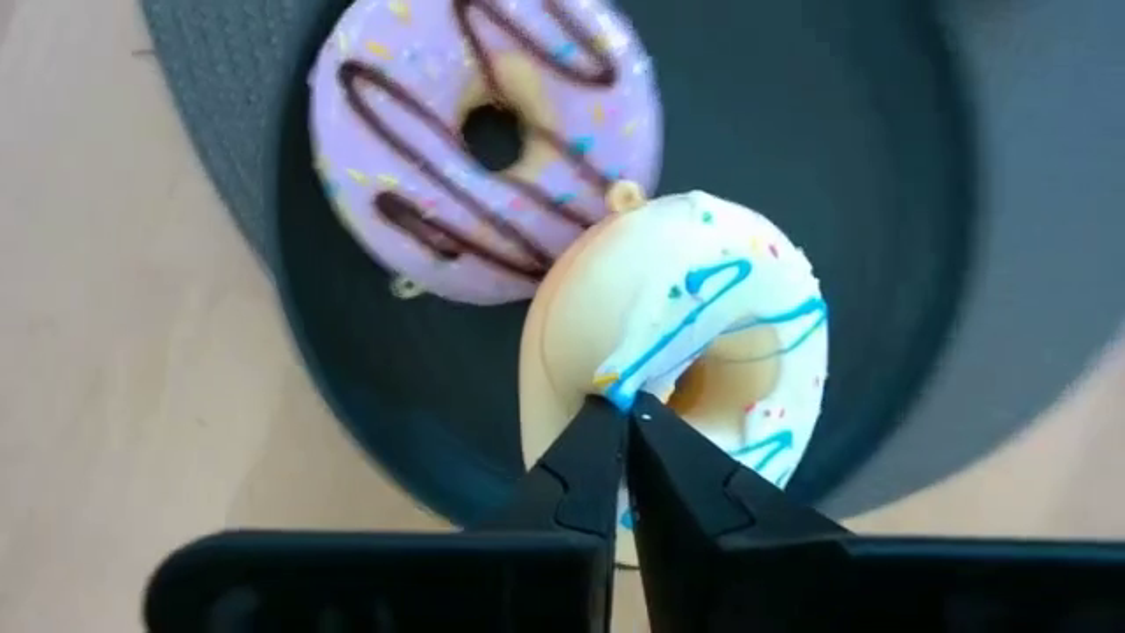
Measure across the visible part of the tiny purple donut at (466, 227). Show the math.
Real span ≈ 8.9 cm
Edges: (315, 152), (660, 152)
Apparent span = 660 - 315 = 345 px
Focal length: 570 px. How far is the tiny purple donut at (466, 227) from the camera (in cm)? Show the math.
Depth = focal length * real span / apparent span = 570 * 8.9 / 345 = 14.7 cm
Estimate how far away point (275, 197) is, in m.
0.157
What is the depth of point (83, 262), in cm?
15.1
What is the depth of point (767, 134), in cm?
18.2
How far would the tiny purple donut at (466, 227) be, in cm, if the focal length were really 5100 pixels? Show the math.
Depth = focal length * real span / apparent span = 5100 * 8.9 / 345 = 131.6 cm
